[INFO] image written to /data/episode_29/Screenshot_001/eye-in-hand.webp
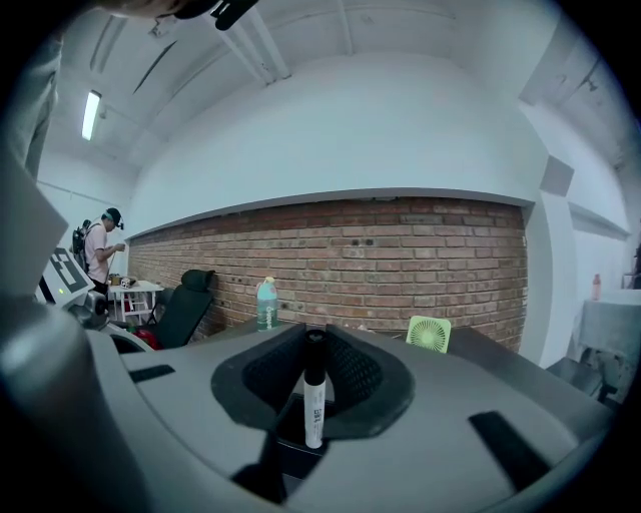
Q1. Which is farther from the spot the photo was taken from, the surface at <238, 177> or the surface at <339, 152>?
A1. the surface at <238, 177>

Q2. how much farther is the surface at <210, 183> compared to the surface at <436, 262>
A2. 0.273 m

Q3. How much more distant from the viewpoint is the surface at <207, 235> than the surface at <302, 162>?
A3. 0.329 m

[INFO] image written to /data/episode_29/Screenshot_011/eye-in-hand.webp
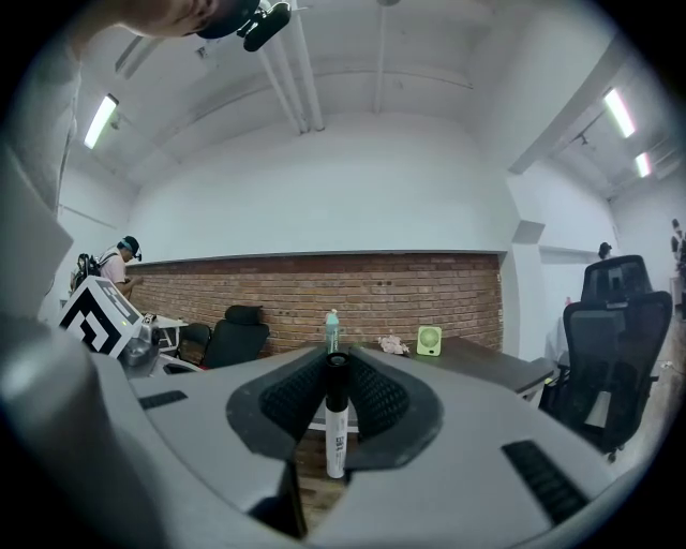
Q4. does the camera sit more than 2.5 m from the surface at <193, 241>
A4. no

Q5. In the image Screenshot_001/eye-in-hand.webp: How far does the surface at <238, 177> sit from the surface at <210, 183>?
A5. 0.301 m

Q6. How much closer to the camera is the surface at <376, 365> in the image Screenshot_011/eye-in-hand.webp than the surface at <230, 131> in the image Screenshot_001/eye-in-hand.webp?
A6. 0.861 m

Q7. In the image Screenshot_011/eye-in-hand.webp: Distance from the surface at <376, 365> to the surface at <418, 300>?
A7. 1.232 m

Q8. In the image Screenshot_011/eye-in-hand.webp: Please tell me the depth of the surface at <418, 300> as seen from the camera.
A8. 1.164 m

